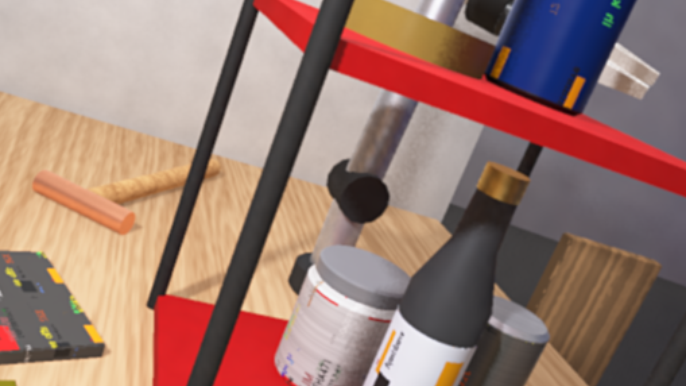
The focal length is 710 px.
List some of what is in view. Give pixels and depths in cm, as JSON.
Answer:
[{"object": "bottle", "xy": [431, 338], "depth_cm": 45.7}, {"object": "can", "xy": [491, 385], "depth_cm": 51.8}]

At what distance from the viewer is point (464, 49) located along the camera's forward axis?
17.42 inches

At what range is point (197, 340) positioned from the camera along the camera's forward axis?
1.885 ft

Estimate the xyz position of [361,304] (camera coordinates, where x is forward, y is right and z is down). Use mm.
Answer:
(528, 14, 83)

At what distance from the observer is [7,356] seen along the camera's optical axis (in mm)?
483

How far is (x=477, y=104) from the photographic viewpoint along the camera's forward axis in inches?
14.05

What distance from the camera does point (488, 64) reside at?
1.616 ft

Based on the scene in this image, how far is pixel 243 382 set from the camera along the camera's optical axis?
0.542 metres

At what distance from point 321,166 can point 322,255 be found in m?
0.665

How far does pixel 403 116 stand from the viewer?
0.718 m

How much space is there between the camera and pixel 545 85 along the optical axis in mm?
460

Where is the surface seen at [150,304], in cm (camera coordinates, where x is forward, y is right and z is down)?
(62.3, -16.9, 9.8)
